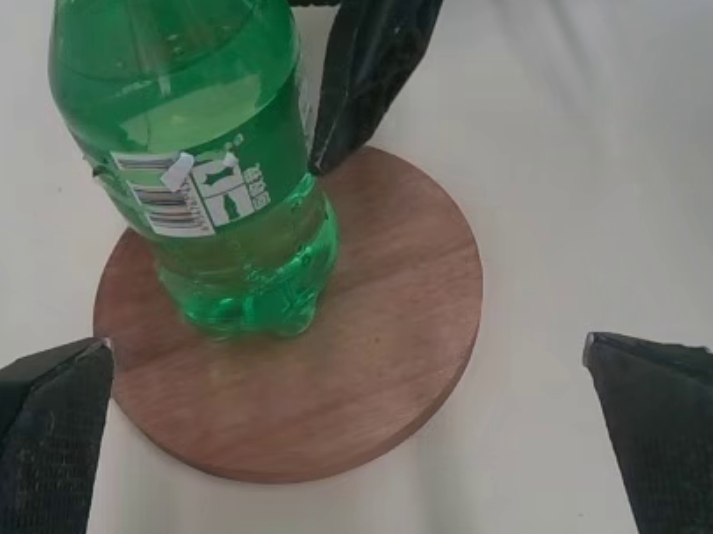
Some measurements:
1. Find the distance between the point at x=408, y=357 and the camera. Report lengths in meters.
0.232 m
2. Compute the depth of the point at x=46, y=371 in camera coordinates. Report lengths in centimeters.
7.8 cm
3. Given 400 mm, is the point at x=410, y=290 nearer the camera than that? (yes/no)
yes
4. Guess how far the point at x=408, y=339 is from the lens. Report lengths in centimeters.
23.6 cm
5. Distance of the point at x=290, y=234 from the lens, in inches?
7.5 in
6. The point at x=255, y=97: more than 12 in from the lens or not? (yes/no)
no
